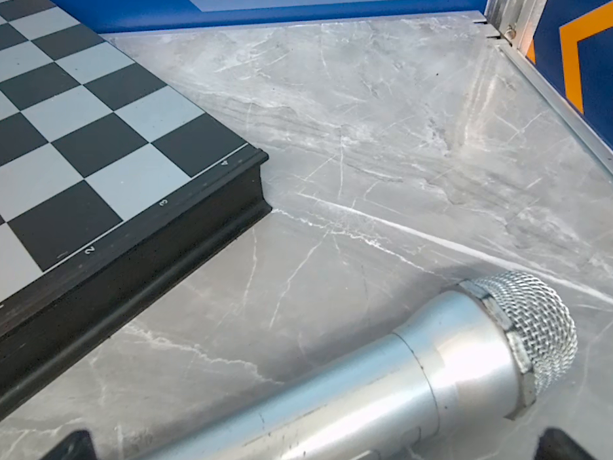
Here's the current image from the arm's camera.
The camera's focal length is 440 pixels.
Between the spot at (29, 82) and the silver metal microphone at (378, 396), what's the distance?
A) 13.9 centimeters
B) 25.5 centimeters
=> B) 25.5 centimeters
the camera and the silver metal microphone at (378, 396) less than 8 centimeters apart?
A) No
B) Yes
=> A) No
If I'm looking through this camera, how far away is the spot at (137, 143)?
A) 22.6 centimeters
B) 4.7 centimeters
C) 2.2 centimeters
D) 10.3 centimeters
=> A) 22.6 centimeters
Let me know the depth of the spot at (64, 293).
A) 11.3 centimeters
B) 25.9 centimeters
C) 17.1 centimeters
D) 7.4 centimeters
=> C) 17.1 centimeters
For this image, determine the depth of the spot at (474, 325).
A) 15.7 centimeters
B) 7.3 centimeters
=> A) 15.7 centimeters
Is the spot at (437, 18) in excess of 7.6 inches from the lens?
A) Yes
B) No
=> A) Yes
